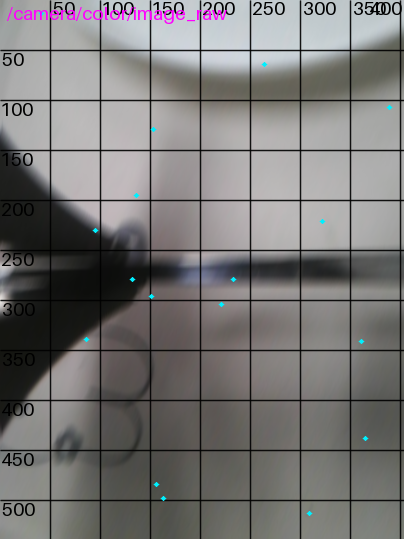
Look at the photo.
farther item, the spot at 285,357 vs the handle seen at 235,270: the spot at 285,357
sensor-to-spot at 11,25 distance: 181 mm
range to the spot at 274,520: 143 mm
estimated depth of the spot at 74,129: 170 mm
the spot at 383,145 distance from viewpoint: 145 mm
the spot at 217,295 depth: 153 mm
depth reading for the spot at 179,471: 150 mm
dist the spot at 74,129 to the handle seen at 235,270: 101 mm
